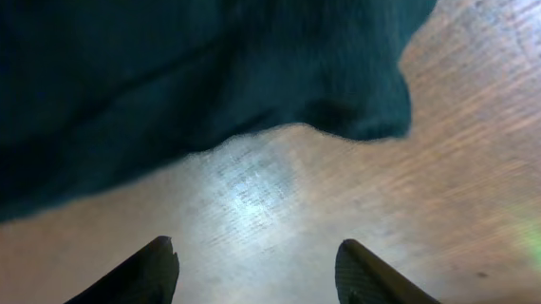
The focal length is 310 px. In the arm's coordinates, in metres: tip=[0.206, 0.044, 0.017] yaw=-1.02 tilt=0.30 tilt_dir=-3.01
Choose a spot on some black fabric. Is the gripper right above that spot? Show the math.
Black fabric: at (124, 66)
Where the gripper would land: (266, 184)
Offset right in the picture ≈ -0.043 m
Offset up in the picture ≈ 0.047 m
Picture right, in the arm's axes = (cos(yaw), sin(yaw)) = (cos(-1.02), sin(-1.02)) = (0.523, -0.852)
Picture up, in the arm's axes = (-sin(yaw), cos(yaw)) = (0.852, 0.523)
Move = offset right * picture right + offset up * picture up = -0.043 * (0.523, -0.852) + 0.047 * (0.852, 0.523) = (0.018, 0.061) m
New position = tip + move = (0.206, 0.044) + (0.018, 0.061) = (0.224, 0.105) m
Distance to move = sqrt(0.018^2 + 0.061^2) = 0.064 m
Lined up (within 0.02 m)? 0.064 >= 0.02, so no
